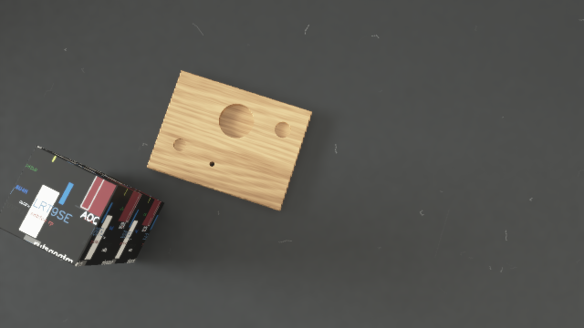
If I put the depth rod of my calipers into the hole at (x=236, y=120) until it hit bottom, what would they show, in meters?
0.008 m.
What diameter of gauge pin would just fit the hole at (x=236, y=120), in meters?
0.030 m.
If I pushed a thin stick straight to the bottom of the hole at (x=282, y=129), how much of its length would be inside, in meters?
0.004 m.
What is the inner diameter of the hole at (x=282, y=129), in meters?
0.014 m.
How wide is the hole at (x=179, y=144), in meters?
0.011 m.
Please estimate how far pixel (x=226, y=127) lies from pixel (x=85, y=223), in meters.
0.184 m.
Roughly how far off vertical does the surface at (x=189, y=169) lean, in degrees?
90 degrees.
